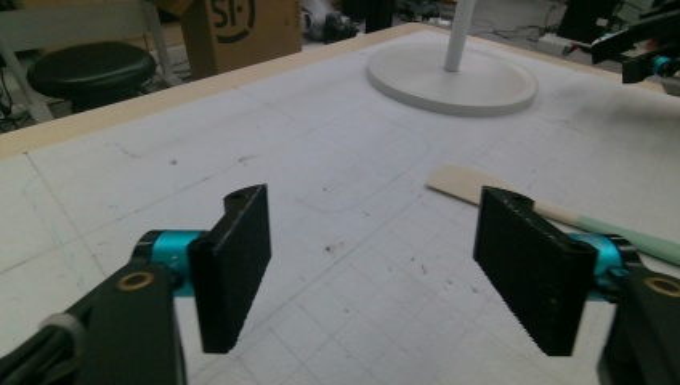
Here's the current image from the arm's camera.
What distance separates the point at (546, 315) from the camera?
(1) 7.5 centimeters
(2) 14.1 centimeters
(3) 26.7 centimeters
1
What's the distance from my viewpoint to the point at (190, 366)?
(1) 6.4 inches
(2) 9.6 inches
1
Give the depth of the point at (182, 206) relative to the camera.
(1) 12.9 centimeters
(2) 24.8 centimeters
2
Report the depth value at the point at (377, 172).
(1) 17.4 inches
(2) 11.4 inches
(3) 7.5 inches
2
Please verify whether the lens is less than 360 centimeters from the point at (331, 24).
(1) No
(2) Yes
2
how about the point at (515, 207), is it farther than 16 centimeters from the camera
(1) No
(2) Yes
1
